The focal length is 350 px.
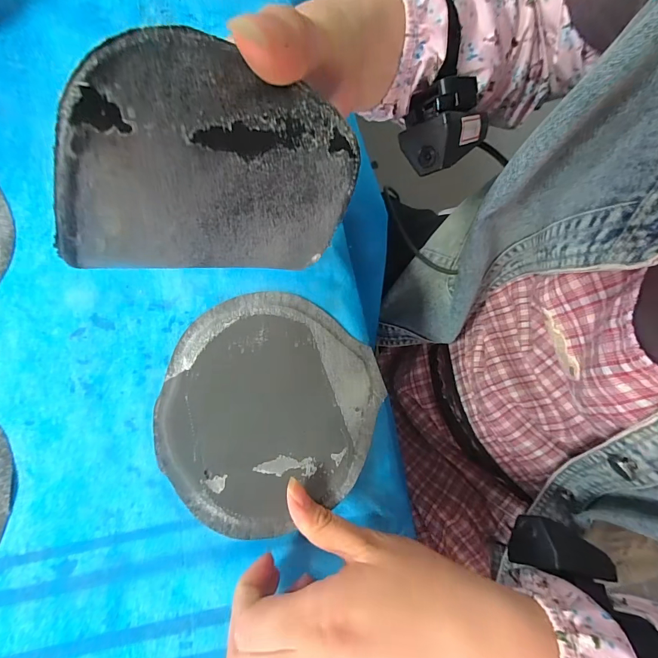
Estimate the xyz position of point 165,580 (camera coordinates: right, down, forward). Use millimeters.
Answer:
(-102, 156, 214)

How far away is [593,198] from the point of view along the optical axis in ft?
0.605

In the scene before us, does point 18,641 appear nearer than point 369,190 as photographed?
Yes

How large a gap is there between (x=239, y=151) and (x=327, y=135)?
33mm

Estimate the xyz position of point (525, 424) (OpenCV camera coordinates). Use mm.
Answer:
(172, 85, 311)

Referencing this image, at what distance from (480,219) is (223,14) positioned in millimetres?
272

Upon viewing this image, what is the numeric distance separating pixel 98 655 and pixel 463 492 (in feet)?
1.097

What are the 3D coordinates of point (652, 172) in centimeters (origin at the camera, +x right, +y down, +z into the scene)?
(14.3, -6.9, 15.9)

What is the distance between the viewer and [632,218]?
0.532ft

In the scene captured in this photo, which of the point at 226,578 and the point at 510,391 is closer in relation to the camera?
the point at 226,578

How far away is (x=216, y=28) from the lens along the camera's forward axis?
0.989 ft

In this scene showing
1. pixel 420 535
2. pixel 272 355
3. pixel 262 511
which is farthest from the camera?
pixel 420 535

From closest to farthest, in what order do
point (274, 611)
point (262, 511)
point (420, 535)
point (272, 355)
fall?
point (274, 611) < point (262, 511) < point (272, 355) < point (420, 535)

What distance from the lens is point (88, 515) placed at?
0.723 ft

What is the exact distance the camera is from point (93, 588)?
211mm

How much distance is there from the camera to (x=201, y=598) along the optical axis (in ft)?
0.698

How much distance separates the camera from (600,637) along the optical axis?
0.167 m

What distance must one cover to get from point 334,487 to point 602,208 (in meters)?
0.204

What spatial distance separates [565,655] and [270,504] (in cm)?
15.7

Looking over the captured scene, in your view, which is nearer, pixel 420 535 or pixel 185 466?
pixel 185 466

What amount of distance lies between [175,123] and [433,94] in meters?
0.178

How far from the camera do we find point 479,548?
36.8cm

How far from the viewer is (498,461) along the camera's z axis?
342 millimetres
